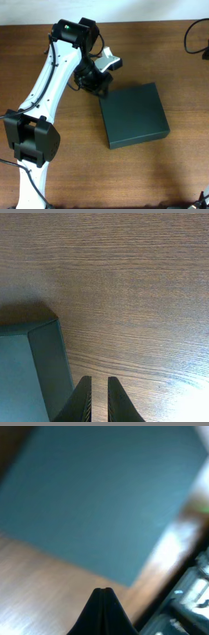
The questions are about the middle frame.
Based on this photo, what's the distance between the spot at pixel (134, 280) and the spot at pixel (91, 230) (millimeters)? Answer in JSON. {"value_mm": 94}
Is the spot at pixel (129, 409) more distant from the camera than 40 millimeters? Answer in JSON. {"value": true}
Find the distance between the spot at pixel (74, 296) and the camera. (Unit: millimeters) Answer in JSON. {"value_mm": 301}
How far is the spot at pixel (49, 403) from where the picture was taken (millimeters)? Answer in JSON. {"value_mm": 273}
What is the true 3D distance from the spot at pixel (129, 409) to the spot at pixel (151, 290) (millimeters)? Answer in JSON. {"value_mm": 222}
How far does the spot at pixel (91, 230) lie from the point of view of this shot (millimeters)? Answer in JSON. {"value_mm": 269}
